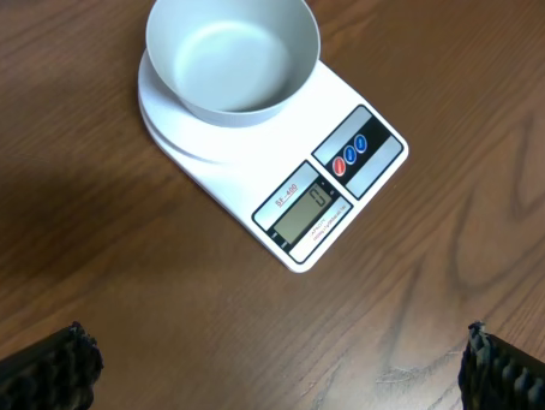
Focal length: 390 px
**Sideways move to line up with the white digital scale at (294, 170), please.**
right by 1.1cm

